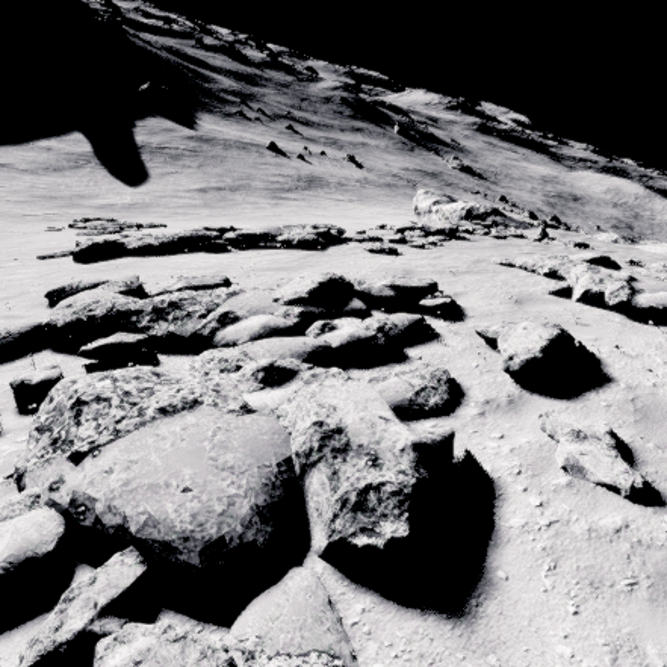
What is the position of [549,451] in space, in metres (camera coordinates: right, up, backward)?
(1.72, -0.91, -3.86)

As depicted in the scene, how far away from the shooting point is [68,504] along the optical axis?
3.54 meters

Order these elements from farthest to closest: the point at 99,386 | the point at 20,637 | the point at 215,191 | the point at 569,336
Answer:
the point at 215,191, the point at 569,336, the point at 99,386, the point at 20,637

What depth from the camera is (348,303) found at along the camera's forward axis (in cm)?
731

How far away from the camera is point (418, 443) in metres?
3.42

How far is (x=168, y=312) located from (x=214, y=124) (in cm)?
7424

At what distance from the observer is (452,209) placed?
30.5 metres

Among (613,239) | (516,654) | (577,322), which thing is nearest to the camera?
(516,654)

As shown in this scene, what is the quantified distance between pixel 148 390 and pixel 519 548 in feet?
10.5

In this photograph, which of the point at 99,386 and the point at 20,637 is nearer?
the point at 20,637

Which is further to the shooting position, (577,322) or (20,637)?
(577,322)

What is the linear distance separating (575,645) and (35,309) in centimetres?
970

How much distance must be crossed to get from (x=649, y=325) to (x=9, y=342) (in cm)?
927

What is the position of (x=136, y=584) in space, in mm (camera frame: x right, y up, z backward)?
(-1079, -1370, -2932)

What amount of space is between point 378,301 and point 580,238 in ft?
70.9

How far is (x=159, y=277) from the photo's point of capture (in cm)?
1088

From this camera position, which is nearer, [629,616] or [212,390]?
[629,616]

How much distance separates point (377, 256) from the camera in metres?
12.4

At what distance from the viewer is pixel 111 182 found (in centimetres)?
3905

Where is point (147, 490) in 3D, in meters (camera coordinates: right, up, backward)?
(-1.18, -0.99, -3.33)

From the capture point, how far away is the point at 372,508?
3.04 meters

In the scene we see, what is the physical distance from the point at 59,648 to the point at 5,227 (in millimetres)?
27916

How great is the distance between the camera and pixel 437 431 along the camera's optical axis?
12.1 feet
